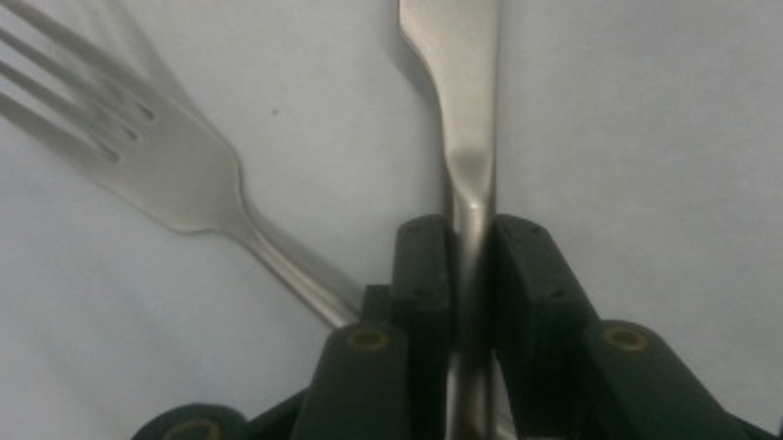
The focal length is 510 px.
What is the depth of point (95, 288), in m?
0.12
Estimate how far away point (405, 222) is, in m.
0.11
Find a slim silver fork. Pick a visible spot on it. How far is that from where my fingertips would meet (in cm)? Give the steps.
Where the fingertips would meet: at (463, 251), depth ≈ 11.2 cm
Slim silver fork: at (161, 158), depth ≈ 11.4 cm
Forward = object depth - fingertip depth = 11.4 - 11.2 = 0.2 cm
Right of the fingertips ≈ -6.7 cm
Down from the fingertips ≈ -2.0 cm
Distance = √(forward² + right² + down²) = √(0.2² + (-6.7)² + (-2.0)²) = 7.0 cm
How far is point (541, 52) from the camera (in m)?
0.11
